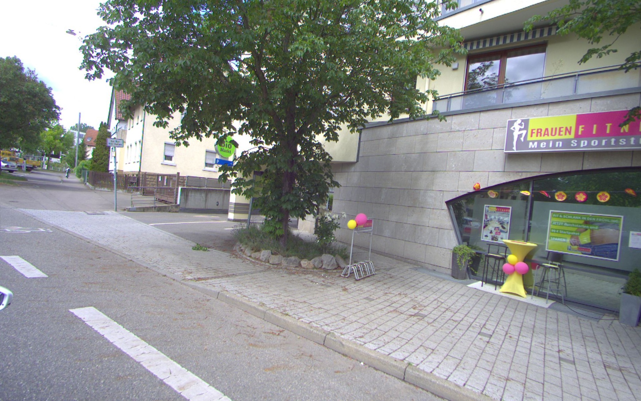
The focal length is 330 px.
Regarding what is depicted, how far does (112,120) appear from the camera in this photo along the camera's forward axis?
4416 centimetres

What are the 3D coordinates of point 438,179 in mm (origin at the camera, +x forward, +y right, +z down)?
(9200, 3264, -800)

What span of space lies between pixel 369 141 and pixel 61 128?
283 feet

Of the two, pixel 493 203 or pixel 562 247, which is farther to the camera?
pixel 493 203

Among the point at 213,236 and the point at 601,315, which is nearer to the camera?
the point at 601,315

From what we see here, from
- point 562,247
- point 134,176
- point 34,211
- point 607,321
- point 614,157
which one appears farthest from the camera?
point 134,176

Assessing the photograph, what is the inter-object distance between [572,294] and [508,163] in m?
3.72

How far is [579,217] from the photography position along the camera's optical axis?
7026 mm

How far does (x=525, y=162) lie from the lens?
7.64 metres

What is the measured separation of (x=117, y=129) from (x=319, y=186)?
40.6m

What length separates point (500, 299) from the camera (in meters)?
6.80

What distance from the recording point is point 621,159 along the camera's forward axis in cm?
648

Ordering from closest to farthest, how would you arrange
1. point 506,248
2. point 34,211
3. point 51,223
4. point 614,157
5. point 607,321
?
point 607,321 < point 614,157 < point 506,248 < point 51,223 < point 34,211

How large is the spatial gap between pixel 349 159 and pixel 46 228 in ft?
30.4

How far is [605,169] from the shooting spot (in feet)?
22.2

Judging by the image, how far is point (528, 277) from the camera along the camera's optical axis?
306 inches

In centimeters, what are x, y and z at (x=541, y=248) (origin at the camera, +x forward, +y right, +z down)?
(751, 499, 85)

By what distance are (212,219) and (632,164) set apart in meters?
15.0

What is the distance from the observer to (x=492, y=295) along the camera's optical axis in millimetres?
6999

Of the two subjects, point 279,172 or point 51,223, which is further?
point 51,223

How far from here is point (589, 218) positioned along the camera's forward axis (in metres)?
6.92

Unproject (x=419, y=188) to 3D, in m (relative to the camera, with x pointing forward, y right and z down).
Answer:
(9.68, 2.87, -0.60)

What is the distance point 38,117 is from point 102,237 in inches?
663
